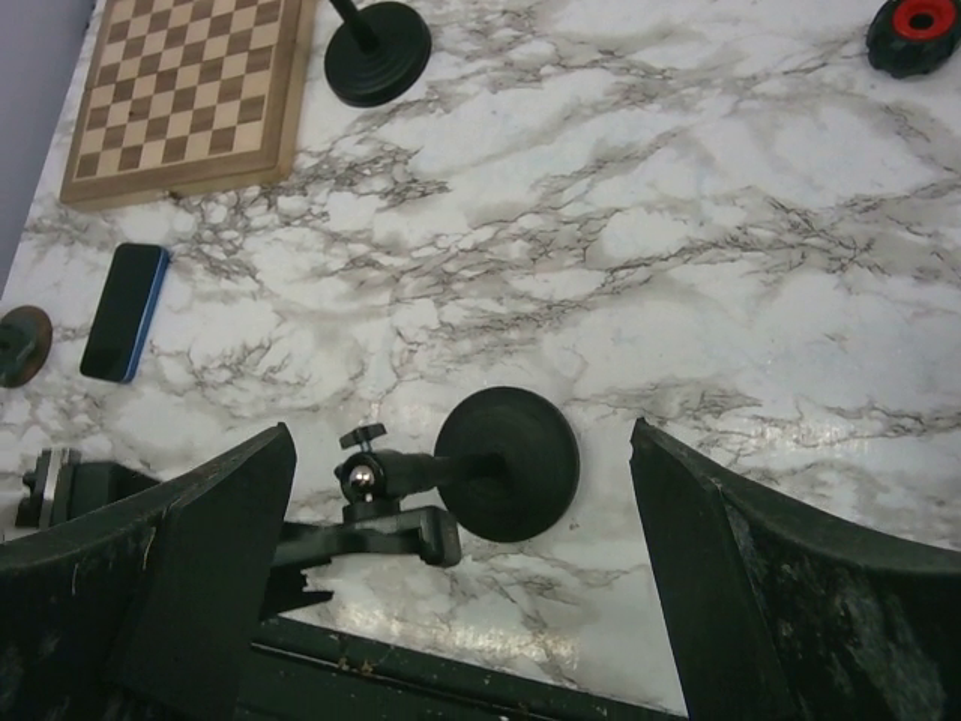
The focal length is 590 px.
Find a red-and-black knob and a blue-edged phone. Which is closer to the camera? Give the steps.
Red-and-black knob: pixel (912, 33), depth ≈ 40.3 cm
Blue-edged phone: pixel (135, 278), depth ≈ 60.4 cm
Depths: 40.3 < 60.4
Closer: red-and-black knob
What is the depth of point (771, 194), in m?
0.435
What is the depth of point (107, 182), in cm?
63.1
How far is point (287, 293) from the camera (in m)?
0.550
